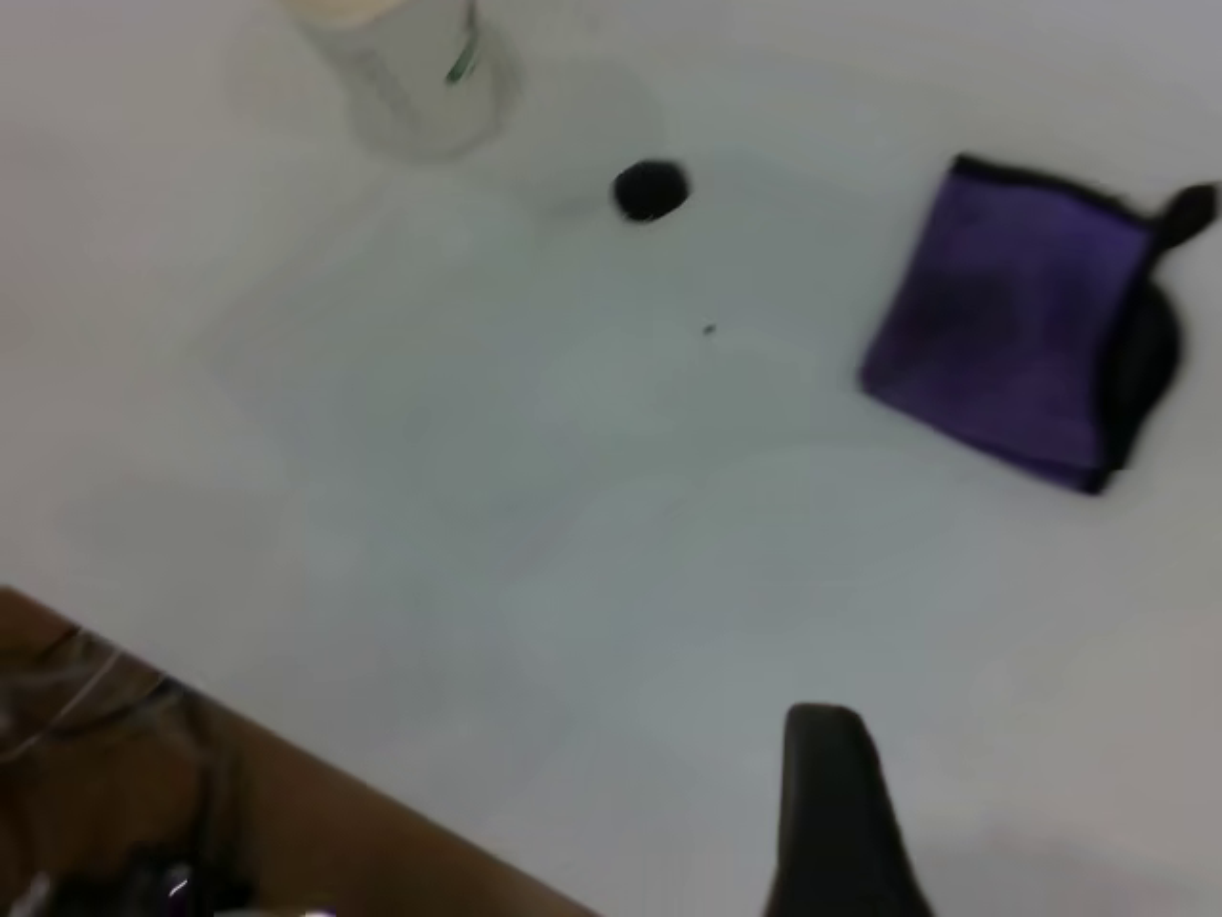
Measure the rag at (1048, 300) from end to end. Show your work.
Actual size ≈ 12.7 cm
Endpoints: (981, 452), (1097, 192)
Size in pixels = sqrt((1097 - 981)^2 + (452 - 192)^2) = 285 px
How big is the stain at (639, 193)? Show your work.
Actual size ≈ 3.6 cm
Endpoints: (615, 206), (683, 172)
Size in pixels = sqrt((683 - 615)^2 + (206 - 172)^2) = 76 px
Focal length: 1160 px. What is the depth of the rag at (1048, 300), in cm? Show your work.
Distance from the camera = focal length * actual size / size in pixels = 1160 * 12.7 / 285 = 51.7 cm
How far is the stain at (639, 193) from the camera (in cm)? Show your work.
Distance from the camera = focal length * actual size / size in pixels = 1160 * 3.6 / 76 = 54.9 cm
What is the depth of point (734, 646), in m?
0.469
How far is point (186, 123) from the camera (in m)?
0.599
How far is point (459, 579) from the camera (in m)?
0.496
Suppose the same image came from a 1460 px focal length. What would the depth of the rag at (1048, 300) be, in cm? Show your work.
Distance from the camera = focal length * actual size / size in pixels = 1460 * 12.7 / 285 = 65.1 cm
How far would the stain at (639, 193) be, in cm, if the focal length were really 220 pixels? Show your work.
Distance from the camera = focal length * actual size / size in pixels = 220 * 3.6 / 76 = 10.4 cm
